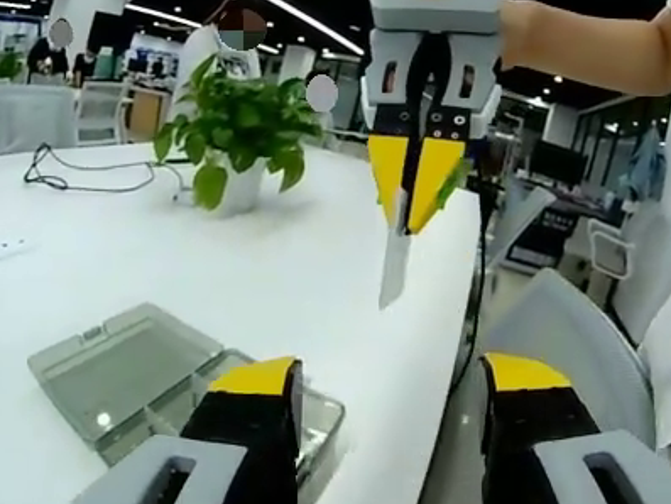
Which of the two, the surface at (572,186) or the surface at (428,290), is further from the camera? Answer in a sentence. That's the surface at (572,186).
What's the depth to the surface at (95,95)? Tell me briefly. Roughly 2236 mm from the viewpoint.
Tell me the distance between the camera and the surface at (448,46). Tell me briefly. Looks like 179 mm.
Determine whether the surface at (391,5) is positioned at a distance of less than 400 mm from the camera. yes
